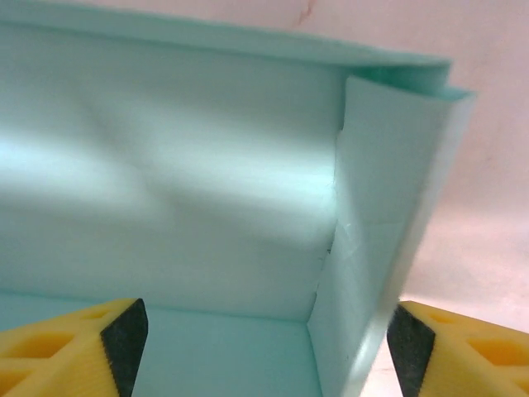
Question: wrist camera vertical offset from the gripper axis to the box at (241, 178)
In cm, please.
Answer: up 2.9 cm

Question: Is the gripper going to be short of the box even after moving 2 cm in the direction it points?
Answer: yes

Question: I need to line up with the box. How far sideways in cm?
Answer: left 0.9 cm

